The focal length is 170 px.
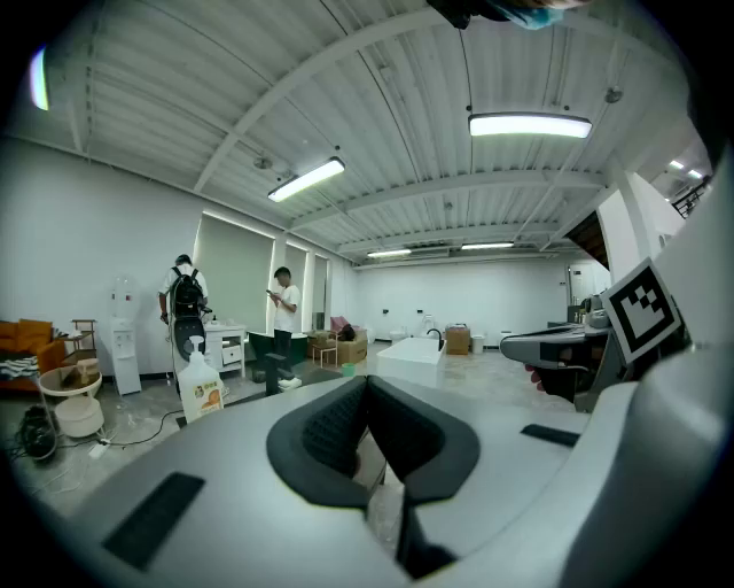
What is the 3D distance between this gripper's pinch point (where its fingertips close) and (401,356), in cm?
218.0

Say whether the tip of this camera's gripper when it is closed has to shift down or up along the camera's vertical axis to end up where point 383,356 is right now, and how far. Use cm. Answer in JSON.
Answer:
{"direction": "down", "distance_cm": 77.7}

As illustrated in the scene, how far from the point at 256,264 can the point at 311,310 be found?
1.794 m

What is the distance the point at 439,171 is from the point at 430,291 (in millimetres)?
3838

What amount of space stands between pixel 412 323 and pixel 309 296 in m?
3.275

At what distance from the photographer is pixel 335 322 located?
5.010 metres

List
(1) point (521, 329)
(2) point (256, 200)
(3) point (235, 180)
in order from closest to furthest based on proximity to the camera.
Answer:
(3) point (235, 180)
(2) point (256, 200)
(1) point (521, 329)

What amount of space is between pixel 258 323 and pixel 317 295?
190.9cm

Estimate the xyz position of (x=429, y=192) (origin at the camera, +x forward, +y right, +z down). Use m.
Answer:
(2.192, 0.923, -1.395)

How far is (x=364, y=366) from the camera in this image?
10.893 feet

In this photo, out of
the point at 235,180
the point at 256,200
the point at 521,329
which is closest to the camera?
the point at 235,180

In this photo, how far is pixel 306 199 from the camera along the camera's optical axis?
2756 millimetres

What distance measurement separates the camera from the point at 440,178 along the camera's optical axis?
6.925 ft

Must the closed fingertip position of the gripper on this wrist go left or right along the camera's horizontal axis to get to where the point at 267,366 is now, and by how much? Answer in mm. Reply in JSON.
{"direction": "left", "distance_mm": 437}

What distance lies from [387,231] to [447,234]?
4.691ft

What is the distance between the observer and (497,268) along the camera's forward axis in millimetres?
4439

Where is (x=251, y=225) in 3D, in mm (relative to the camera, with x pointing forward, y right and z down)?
(2983, -2221, -1290)

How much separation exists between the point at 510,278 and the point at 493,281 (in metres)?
0.542

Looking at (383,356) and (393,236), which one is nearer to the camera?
(383,356)

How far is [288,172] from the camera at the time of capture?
1.759 meters

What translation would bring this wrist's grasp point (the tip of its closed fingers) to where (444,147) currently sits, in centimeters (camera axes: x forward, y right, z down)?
(147.2, 92.4, -172.1)

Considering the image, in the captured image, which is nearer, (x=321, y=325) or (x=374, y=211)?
(x=374, y=211)

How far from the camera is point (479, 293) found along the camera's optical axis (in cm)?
461.9

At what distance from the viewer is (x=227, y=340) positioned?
224.7cm

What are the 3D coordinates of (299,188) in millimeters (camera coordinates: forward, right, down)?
(1955, -814, -1293)

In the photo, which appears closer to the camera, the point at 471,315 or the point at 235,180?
the point at 235,180

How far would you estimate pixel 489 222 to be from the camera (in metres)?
3.180
